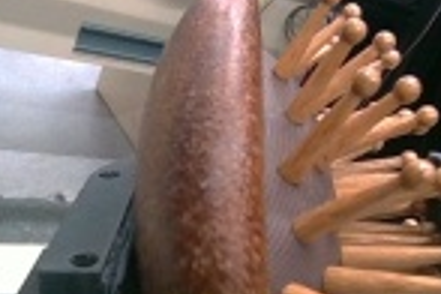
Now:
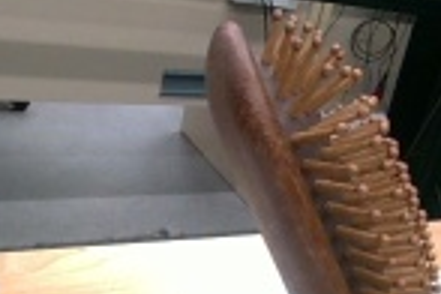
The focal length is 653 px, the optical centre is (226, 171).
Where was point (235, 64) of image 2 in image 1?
moved
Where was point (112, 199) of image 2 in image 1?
[9, 154]
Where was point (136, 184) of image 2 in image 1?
[38, 140]
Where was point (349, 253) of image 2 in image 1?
moved
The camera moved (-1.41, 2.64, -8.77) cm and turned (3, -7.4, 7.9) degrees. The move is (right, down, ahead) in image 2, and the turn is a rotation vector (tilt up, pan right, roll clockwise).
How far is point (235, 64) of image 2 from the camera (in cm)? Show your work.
Match in image 1: it moved, so can't triangulate
Depth by eye ≈ 15.2 cm
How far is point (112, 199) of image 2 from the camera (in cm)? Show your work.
Match in image 1: (9, 154)
Lens distortion: small
With the camera's turn undone = (9, 154) rotated by (-3, 7.4, -7.9) degrees = (101, 211)
Disparity in y = 211 - 199 = 12 px
Pixels from centre = 211 - 171 = 40 px
Depth = (focal length × move down - pixels from centre × move ahead) / disparity = (653 × 2.64 - 40 × (-8.77)) / 12 = (1723.92 - (-350.8)) / 12 = 2074.72 / 12 = 172.9 cm
